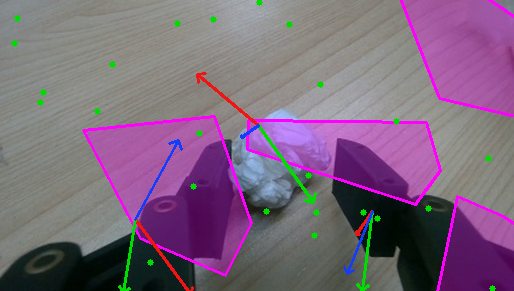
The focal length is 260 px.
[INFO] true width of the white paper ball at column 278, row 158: 31 mm
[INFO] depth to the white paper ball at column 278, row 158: 87 mm
